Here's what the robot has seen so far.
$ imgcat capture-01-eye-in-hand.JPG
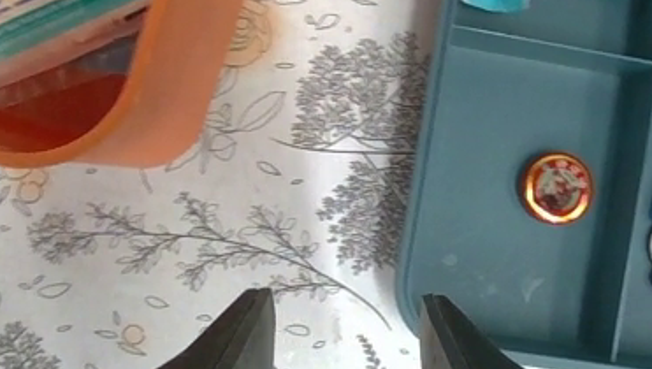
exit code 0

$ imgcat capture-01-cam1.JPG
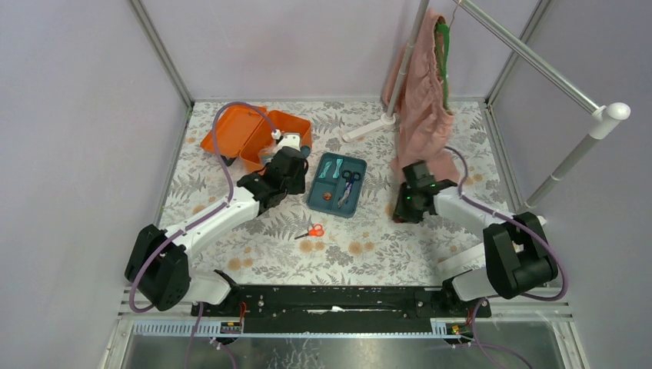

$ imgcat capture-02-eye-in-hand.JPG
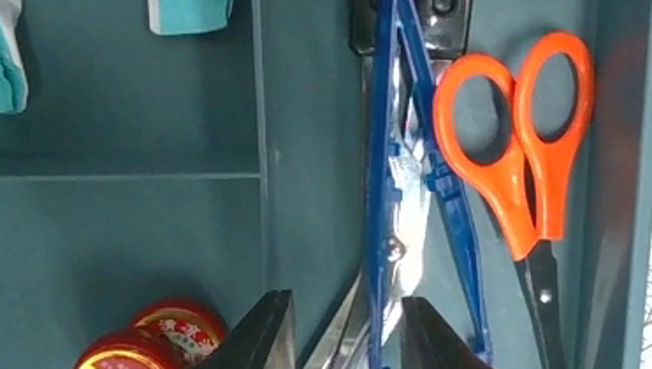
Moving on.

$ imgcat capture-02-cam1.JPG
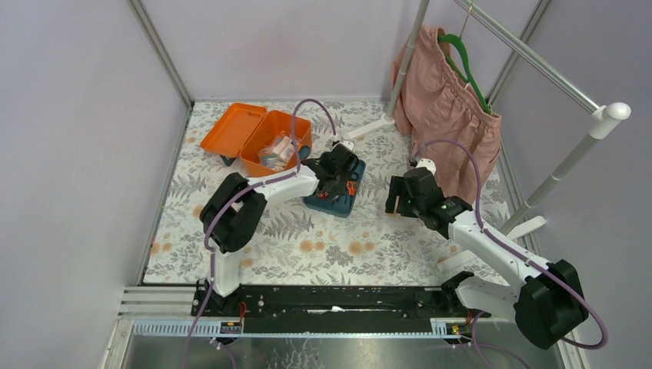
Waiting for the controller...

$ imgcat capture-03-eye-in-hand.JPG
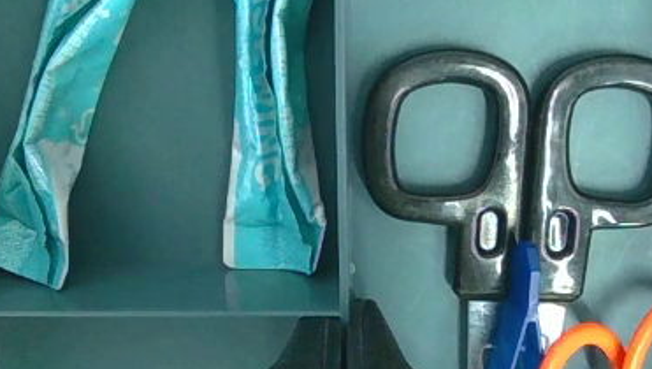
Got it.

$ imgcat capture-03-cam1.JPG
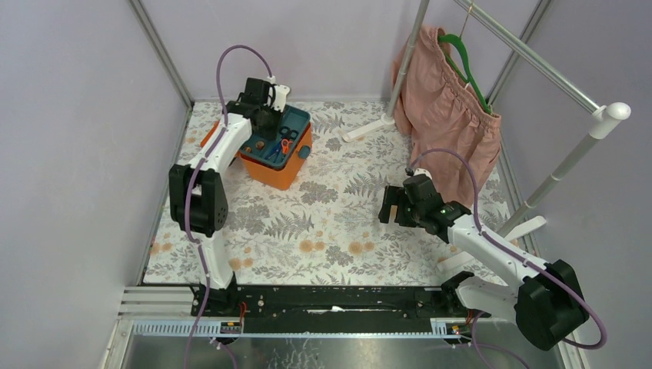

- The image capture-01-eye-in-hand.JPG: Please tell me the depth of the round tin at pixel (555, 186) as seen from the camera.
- 26.8 cm
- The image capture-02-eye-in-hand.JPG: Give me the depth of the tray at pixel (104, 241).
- 17.7 cm
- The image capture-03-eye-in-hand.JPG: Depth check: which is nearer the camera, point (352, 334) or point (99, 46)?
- point (352, 334)
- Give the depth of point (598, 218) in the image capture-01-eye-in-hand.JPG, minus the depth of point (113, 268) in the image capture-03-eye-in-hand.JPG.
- 12.1 cm
